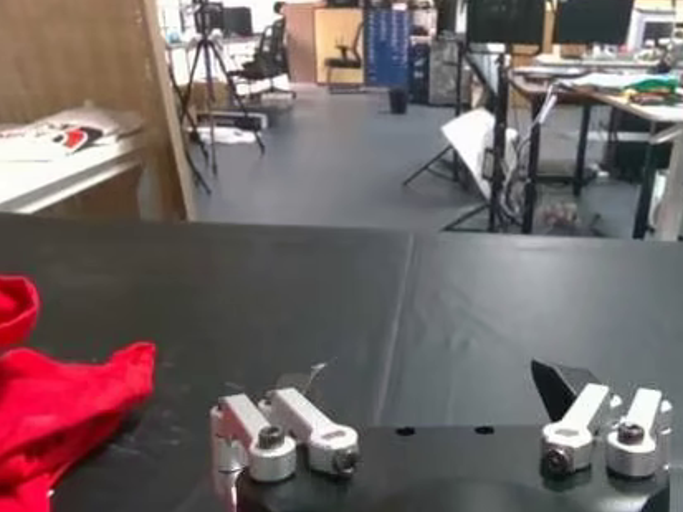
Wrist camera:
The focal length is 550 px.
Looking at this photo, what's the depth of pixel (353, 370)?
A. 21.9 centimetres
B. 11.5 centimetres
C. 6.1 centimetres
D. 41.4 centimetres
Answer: D. 41.4 centimetres
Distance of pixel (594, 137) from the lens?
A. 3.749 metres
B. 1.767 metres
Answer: A. 3.749 metres
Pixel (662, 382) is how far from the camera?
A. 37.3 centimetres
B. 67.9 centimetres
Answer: A. 37.3 centimetres
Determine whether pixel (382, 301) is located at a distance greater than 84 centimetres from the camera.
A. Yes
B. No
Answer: B. No
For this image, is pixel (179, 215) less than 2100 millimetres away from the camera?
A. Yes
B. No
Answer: A. Yes
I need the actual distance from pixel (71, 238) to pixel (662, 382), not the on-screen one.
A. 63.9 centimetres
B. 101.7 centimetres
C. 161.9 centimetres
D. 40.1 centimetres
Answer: A. 63.9 centimetres
